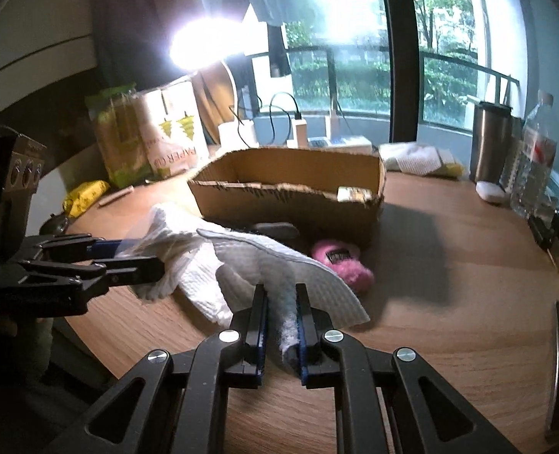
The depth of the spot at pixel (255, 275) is 0.123 m.
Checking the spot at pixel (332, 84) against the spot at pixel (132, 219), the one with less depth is the spot at pixel (132, 219).
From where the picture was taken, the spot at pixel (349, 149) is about 0.475 m away.
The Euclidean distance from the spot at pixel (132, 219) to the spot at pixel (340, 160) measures 0.377 m.
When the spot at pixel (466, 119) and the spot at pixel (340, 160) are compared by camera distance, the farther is the spot at pixel (466, 119).
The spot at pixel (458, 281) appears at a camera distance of 0.196 m.
